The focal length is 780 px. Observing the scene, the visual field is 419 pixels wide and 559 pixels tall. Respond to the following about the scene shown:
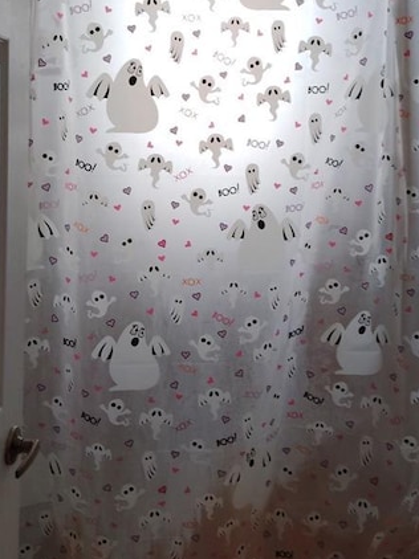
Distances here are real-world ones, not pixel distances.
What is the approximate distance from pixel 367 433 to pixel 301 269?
501 millimetres

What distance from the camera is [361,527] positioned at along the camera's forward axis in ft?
7.29

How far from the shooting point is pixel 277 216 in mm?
2015

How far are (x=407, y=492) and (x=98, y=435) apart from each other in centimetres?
87

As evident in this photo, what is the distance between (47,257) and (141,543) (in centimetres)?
83

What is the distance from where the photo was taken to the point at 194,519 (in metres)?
2.20

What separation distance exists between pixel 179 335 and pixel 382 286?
1.82 ft

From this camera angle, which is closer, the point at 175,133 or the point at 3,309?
the point at 3,309

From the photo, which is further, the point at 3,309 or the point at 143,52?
the point at 143,52

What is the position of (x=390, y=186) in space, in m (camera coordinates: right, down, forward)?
(0.47, -0.24, 2.01)

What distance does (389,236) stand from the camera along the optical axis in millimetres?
2044

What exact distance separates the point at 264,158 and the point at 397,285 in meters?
0.50

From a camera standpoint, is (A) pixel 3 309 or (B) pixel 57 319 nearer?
(A) pixel 3 309

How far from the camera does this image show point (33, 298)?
2022 mm

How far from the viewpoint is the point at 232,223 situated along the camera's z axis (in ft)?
6.59

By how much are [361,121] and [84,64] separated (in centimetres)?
72

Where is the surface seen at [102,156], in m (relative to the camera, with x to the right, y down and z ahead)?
(-0.27, -0.31, 1.95)

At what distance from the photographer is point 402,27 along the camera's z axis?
6.41 feet

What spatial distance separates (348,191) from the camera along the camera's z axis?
2.01 m

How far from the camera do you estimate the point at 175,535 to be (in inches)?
86.6

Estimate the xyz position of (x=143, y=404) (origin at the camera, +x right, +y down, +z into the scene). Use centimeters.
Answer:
(-17, 33, 210)
